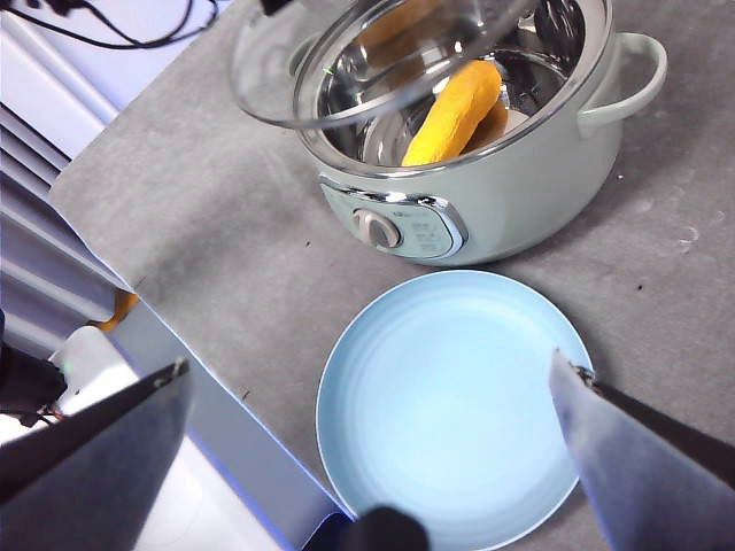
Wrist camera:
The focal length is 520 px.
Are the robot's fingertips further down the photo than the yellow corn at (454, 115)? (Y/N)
Y.

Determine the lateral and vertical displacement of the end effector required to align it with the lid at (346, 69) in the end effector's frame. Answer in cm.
To line the gripper up with the lid at (346, 69) in its own frame, it should move 2.6 cm left and 7.5 cm up.

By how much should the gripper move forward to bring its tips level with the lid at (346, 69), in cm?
Moving straight along its axis, the tool tip reaches the level of the lid at (346, 69) after 37.6 cm.

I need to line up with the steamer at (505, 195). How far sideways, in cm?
Centering the tool tip on the steamer at (505, 195) calls for a sideways translation of 8.8 cm right.

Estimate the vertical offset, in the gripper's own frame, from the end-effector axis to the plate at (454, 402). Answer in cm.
In the gripper frame, the vertical correction needed to align with the plate at (454, 402) is 15.2 cm down.

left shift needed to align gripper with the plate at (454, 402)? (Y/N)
N

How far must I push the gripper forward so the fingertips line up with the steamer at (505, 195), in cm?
Along where the gripper points, the separation between its tips and the steamer at (505, 195) is 23.0 cm.

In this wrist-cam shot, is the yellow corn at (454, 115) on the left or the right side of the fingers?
The yellow corn at (454, 115) lies to the gripper's right.

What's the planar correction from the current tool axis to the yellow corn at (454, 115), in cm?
To line the gripper up with the yellow corn at (454, 115) in its own frame, it should move 6.3 cm right and 4.1 cm up.

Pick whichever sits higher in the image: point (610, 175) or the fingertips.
Point (610, 175) is higher in the image.

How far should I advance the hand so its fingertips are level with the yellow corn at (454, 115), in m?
Measured along the approach axis, the fingertips are short of the yellow corn at (454, 115) by 0.321 m.

